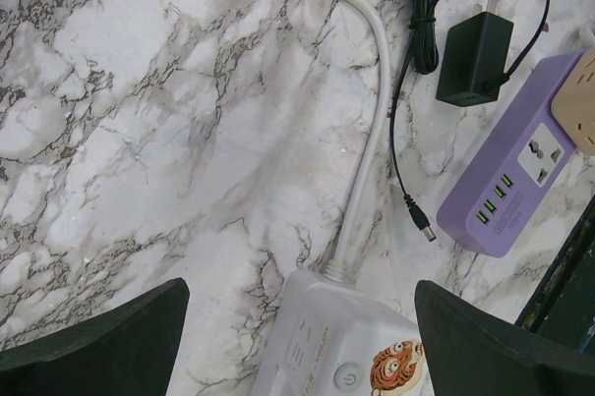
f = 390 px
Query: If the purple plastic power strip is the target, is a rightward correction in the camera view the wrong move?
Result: No.
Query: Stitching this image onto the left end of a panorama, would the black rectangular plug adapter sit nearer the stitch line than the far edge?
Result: Yes.
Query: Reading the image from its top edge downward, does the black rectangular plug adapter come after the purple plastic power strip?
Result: No.
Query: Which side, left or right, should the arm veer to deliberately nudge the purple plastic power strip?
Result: Right.
